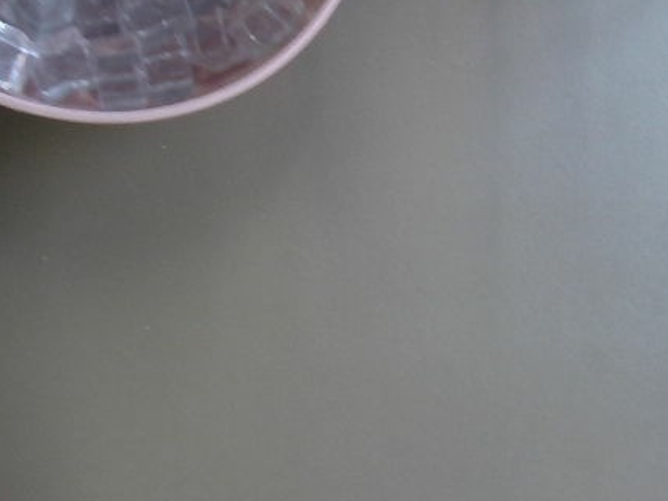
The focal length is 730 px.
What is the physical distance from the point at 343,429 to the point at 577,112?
8.52 inches

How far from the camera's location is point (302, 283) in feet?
1.21

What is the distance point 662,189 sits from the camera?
1.379ft

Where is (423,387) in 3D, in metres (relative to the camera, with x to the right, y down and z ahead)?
(0.047, 0.072, 0.384)

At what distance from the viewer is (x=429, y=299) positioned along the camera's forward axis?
38.5 cm

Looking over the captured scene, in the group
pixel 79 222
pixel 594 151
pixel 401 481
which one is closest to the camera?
pixel 79 222

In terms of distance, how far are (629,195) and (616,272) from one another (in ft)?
0.14

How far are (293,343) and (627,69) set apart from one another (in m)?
0.24

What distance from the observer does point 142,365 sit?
349mm

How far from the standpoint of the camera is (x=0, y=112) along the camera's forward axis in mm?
334

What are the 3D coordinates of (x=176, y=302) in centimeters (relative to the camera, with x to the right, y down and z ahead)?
(-7.7, 2.5, 35.3)

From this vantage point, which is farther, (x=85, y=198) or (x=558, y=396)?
(x=558, y=396)

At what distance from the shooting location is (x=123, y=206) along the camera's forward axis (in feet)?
1.14

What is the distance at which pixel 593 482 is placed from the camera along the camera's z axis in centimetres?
40.7

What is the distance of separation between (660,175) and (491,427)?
174mm

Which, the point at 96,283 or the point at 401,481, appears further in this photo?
the point at 401,481

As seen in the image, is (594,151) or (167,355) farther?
(594,151)

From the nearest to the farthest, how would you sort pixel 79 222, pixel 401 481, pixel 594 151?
pixel 79 222, pixel 401 481, pixel 594 151

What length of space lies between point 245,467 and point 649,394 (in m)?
0.23

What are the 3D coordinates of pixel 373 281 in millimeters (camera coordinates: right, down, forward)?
(20, 16, 378)

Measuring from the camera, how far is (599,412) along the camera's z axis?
1.340 ft

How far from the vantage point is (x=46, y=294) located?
0.34 m

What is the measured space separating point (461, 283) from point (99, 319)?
0.19 m
